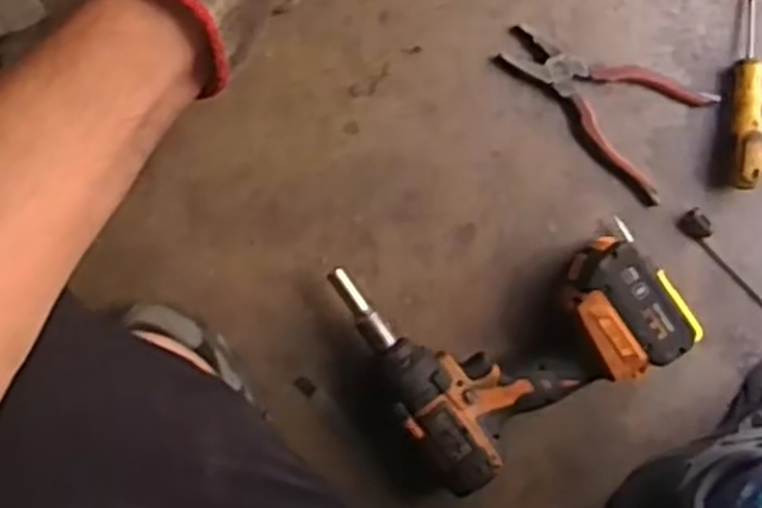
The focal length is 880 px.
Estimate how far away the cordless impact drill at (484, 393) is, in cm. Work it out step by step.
Opposite edges: (390, 403), (634, 240)
Real span across the line of sight ~ 24.6 cm
Apparent span = sqrt((634 - 390)**2 + (403 - 240)**2) = 293 px
Distance from the camera = focal length * real span / apparent span = 880 * 24.6 / 293 = 73.9 cm
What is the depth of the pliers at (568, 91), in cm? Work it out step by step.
Opposite edges: (512, 25), (658, 204)
Real span across the line of sight ~ 20.5 cm
Apparent span = sqrt((658 - 512)**2 + (204 - 25)**2) = 231 px
Distance from the camera = focal length * real span / apparent span = 880 * 20.5 / 231 = 78.1 cm
